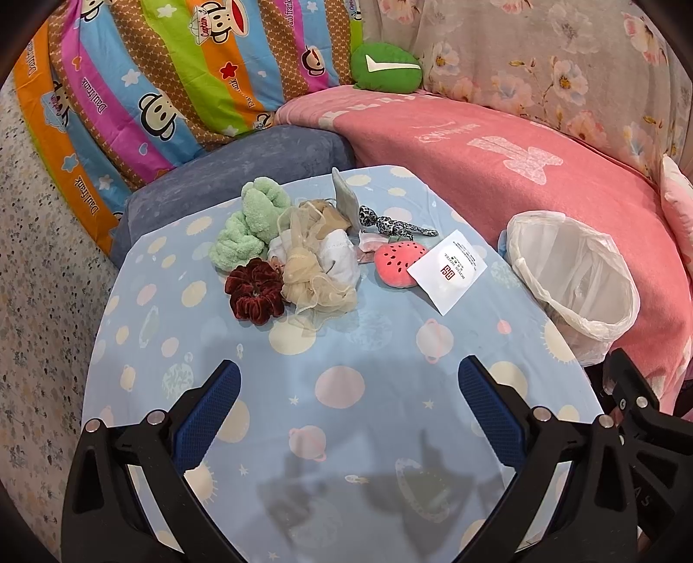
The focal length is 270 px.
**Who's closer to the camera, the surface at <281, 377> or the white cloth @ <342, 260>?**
The surface at <281, 377> is in front.

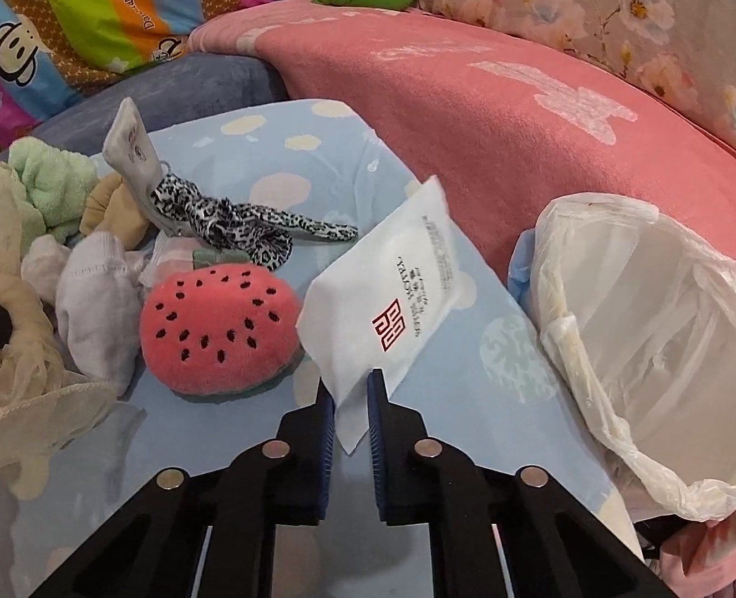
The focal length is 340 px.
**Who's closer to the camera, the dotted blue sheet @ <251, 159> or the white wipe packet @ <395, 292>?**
The white wipe packet is in front.

